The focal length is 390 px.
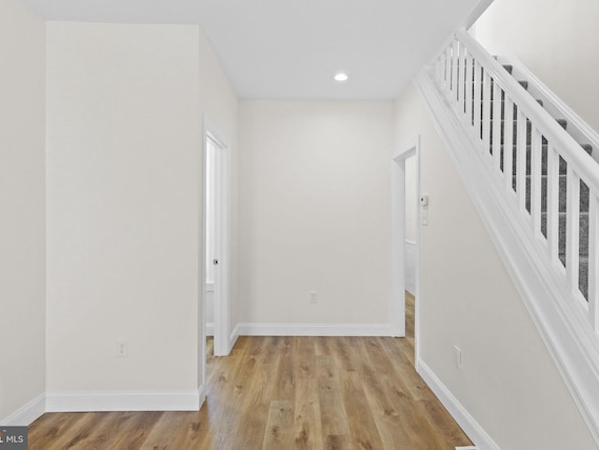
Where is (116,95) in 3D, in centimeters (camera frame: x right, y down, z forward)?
(-117, -83, 247)

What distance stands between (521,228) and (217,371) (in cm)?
245

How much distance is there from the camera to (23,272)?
221cm

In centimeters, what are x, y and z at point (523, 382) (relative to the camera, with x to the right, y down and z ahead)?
(100, 70, 176)

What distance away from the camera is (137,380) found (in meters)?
2.50

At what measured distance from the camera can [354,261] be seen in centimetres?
415

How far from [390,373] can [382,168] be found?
2053 mm

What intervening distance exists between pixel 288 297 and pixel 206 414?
1.81 metres

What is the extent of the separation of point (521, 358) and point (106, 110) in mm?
2685

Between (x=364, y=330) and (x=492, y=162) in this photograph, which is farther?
(x=364, y=330)

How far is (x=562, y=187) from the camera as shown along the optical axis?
8.01ft

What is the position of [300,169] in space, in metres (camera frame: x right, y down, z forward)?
(0.01, -0.59, 4.12)

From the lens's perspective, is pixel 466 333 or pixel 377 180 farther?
pixel 377 180

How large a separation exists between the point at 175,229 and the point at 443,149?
190cm

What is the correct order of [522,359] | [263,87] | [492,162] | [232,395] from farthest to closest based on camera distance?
1. [263,87]
2. [232,395]
3. [492,162]
4. [522,359]

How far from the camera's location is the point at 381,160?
413 cm

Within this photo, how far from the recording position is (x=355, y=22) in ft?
8.11

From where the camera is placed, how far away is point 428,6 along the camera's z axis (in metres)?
2.31

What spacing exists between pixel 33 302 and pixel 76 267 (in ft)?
1.00

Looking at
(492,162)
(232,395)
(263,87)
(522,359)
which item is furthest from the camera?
(263,87)

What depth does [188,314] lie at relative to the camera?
2.52 m

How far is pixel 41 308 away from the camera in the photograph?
7.87 ft

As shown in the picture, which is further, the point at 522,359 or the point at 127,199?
the point at 127,199
